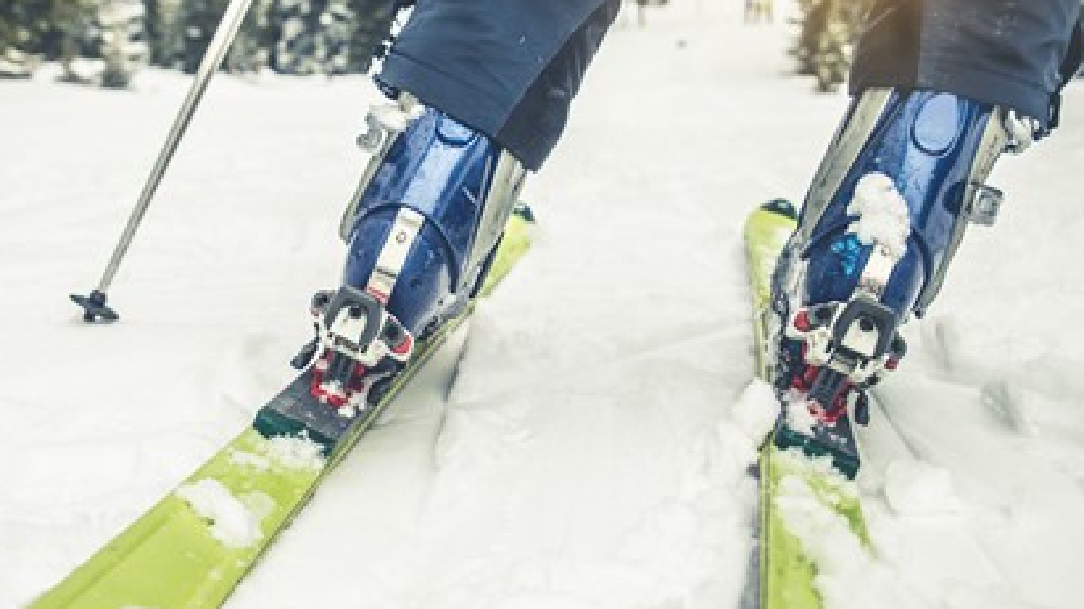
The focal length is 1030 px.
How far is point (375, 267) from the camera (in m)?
0.809
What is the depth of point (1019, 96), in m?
0.790
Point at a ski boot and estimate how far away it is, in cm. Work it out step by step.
Position in the image: (876, 251)
Edges: (787, 444), (950, 93)
Size in pixels = √((950 − 787)² + (444 − 93)²) = 387 px
True size ≈ 30.0 cm
Distance = focal length × true size / size in pixels = 1030 × 30.0 / 387 = 79.8 cm
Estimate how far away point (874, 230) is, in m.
0.790
